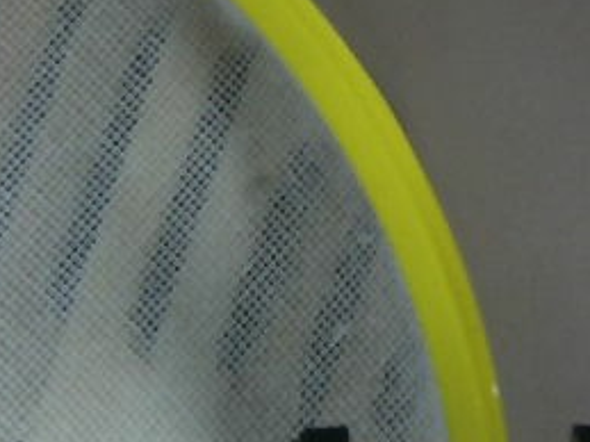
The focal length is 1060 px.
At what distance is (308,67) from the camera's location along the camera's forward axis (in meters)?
0.135

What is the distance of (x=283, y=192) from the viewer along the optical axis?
164 millimetres

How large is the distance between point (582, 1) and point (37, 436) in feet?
0.387

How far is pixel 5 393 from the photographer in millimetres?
174

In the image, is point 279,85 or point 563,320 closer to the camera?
point 279,85

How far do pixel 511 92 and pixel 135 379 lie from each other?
0.082m

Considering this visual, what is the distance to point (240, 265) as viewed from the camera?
16.7 centimetres

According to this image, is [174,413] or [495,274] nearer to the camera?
[174,413]

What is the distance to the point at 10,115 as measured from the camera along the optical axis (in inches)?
6.65

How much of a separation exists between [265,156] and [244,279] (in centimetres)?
2.0

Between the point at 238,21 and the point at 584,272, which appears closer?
the point at 238,21

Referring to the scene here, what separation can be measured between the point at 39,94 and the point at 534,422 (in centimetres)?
10.4

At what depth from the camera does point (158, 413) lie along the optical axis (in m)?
0.172

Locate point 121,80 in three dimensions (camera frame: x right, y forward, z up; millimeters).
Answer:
(-27, 166, 22)

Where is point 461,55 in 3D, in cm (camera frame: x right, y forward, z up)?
(3.0, 18.9, 3.0)

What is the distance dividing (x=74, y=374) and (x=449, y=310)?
0.067 meters

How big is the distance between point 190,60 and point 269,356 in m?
0.047

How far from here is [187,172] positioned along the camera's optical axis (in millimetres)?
166

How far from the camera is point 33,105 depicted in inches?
6.63

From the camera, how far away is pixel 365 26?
190mm

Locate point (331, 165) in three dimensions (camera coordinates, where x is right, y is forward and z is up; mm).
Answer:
(6, 161, 8)
